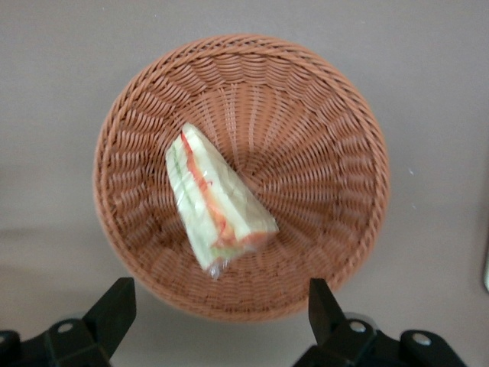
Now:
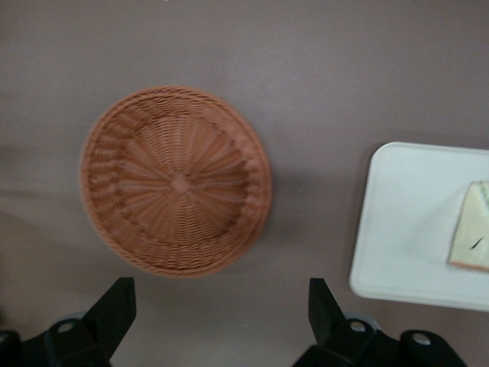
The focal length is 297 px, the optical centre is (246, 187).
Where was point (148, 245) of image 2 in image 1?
[208, 280]
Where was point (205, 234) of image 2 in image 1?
[284, 252]
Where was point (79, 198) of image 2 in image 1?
[97, 227]
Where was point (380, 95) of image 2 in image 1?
out of view
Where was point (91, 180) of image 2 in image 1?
[114, 201]
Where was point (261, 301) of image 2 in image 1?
hidden
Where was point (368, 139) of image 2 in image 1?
out of view
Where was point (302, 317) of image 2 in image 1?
hidden
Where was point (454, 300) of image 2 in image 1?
out of view
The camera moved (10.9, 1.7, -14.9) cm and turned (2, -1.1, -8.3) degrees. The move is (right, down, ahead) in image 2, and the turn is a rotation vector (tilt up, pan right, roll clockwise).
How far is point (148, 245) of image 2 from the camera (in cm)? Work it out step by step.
In image 1: (208, 280)
Lens distortion: small
With the camera's turn undone = (208, 280) rotated by (-2, 1.1, 8.3) degrees = (199, 285)
Disparity in x = 199 - 148 = 51 px
Pixels from centre = 199 - 246 = -47 px
Depth = (focal length * move right - pixels from centre * move ahead) / disparity = (297 * 10.9 - (-47) * (-14.9)) / 51 = (3237.3 - 700.3) / 51 = 2537 / 51 = 49.7 cm
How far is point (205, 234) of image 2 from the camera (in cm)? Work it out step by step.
In image 1: (284, 252)
Lens distortion: small
With the camera's turn undone = (284, 252) rotated by (-2, 1.1, 8.3) degrees = (279, 268)
Disparity in x = 279 - 205 = 74 px
Pixels from centre = 279 - 246 = 33 px
Depth = (focal length * move right - pixels from centre * move ahead) / disparity = (297 * 10.9 - 33 * (-14.9)) / 74 = (3237.3 - (-491.7)) / 74 = 3729 / 74 = 50.4 cm
